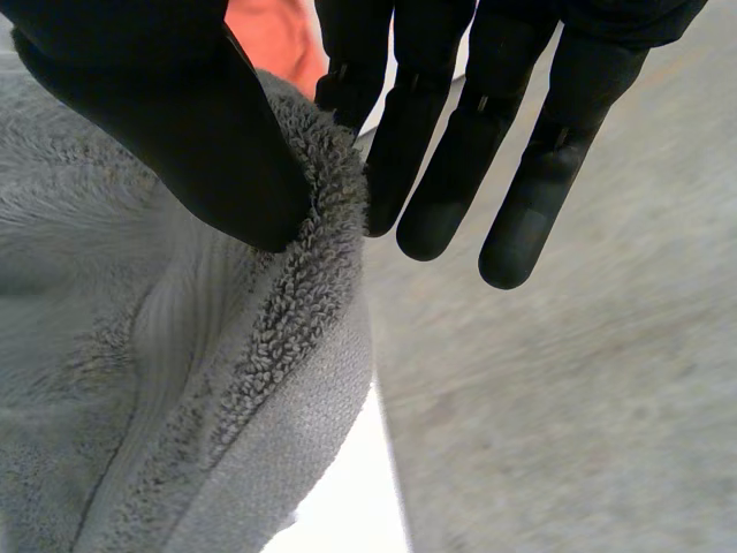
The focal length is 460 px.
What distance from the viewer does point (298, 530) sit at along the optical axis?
1.521ft

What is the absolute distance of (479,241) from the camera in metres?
0.762
